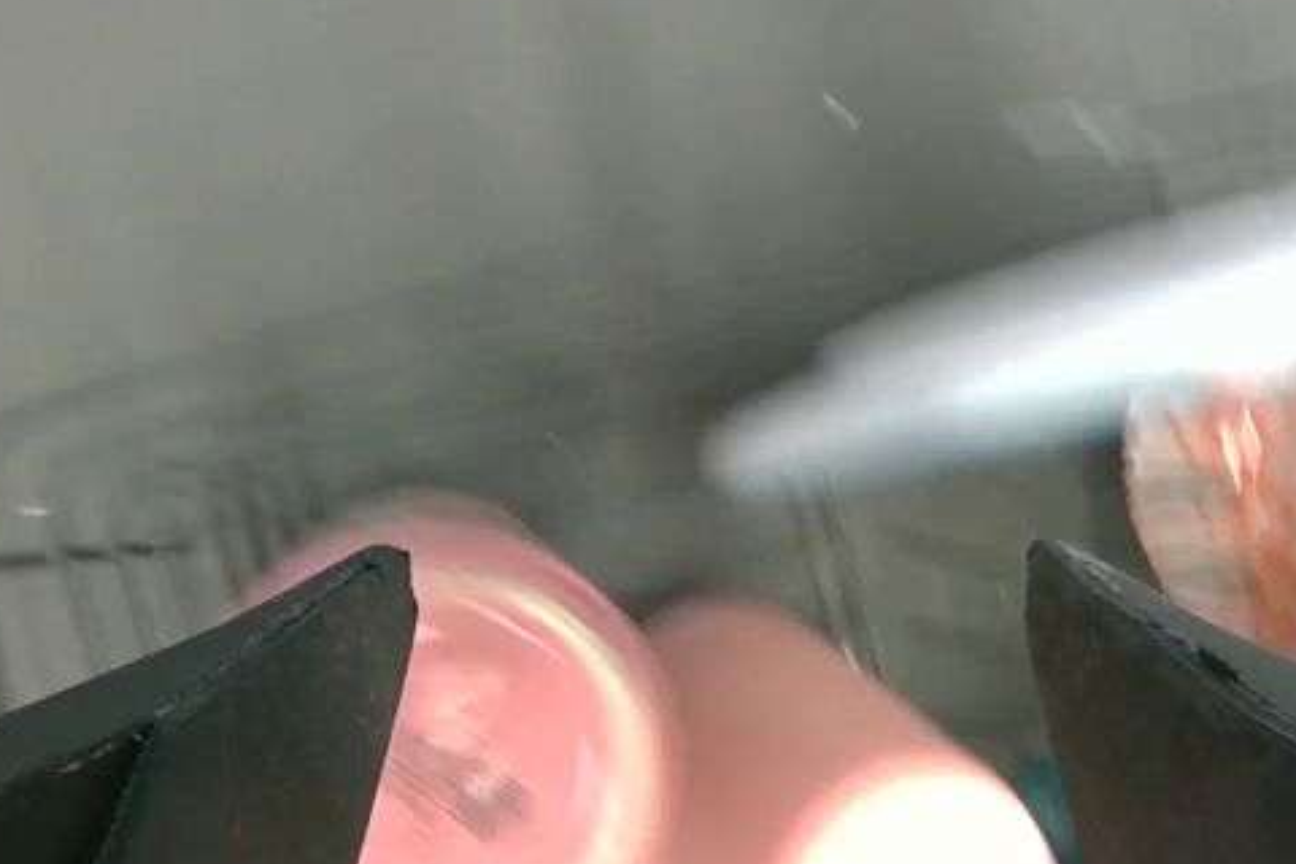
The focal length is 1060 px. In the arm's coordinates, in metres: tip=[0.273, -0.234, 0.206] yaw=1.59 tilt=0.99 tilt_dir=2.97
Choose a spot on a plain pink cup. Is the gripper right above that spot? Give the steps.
Plain pink cup: pixel (517, 822)
Going straight down, the gripper lands at: (553, 547)
Gap right in the image ≈ -0.023 m
Gap up in the image ≈ -0.048 m
Image right, in the arm's axes = (cos(yaw), sin(yaw)) = (cos(1.59), sin(1.59)) = (-0.019, 1.000)
Image up, in the arm's axes = (-sin(yaw), cos(yaw)) = (-1.000, -0.019)
Move = gap right × image right + gap up × image up = -0.023 × (-0.019, 1.000) + (-0.048) × (-1.000, -0.019) = (0.048, -0.022) m
Target = tip + move = (0.273, -0.234) + (0.048, -0.022) = (0.321, -0.256) m
Distance to move = √(0.048² + (-0.022)²) = 0.053 m
Lined up (within 0.02 m)? 0.053 ≥ 0.02, so no
